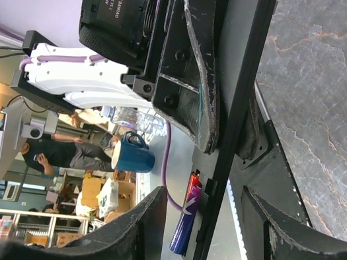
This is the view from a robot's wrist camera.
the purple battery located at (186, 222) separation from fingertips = 0.020 m
